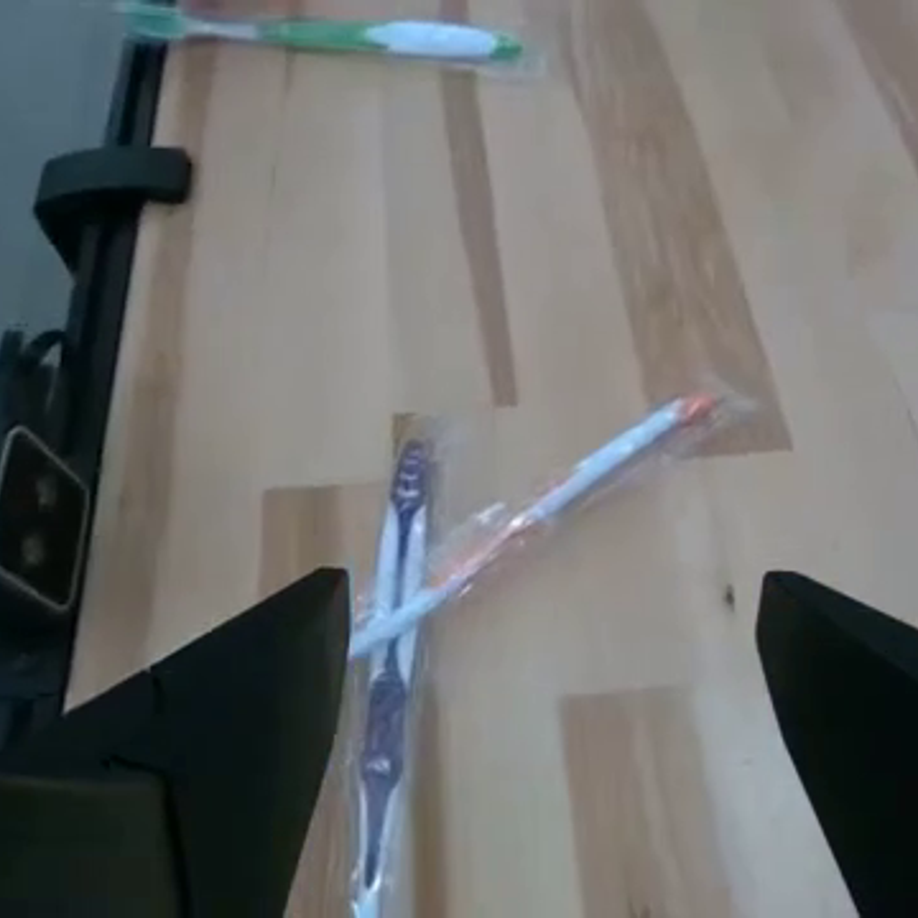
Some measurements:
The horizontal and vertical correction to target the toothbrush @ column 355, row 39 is 68 millimetres to the left and 105 millimetres up.
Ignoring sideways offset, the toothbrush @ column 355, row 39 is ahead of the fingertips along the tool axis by 332 millimetres.
